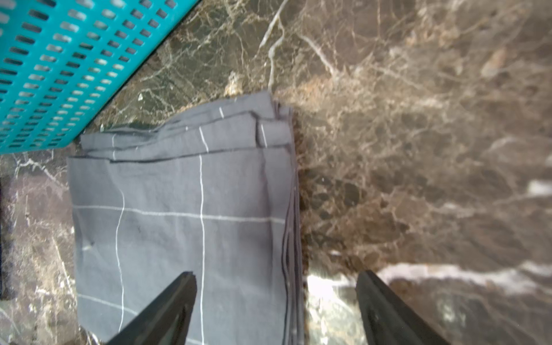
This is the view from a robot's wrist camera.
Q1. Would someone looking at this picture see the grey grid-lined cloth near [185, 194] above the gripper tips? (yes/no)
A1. Yes.

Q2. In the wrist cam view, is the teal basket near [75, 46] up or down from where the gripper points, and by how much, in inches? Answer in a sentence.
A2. In the gripper frame, the vertical correction needed to align with the teal basket near [75, 46] is 4.0 in up.

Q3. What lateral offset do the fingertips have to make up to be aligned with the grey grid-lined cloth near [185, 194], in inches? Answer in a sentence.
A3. I need to move sideways to line up with the grey grid-lined cloth near [185, 194], and the move is 2.7 in left.

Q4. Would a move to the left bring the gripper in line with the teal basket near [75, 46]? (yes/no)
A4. Yes

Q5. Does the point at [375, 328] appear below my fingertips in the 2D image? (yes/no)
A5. Yes.

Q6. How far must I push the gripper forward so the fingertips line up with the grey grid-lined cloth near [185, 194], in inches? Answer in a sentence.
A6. The grey grid-lined cloth near [185, 194] lies ahead of the gripper tips, along the gripper axis, by 2.5 in.

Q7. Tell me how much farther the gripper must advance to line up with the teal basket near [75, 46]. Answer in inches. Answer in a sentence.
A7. The teal basket near [75, 46] lies ahead of the gripper tips, along the gripper axis, by 4.1 in.

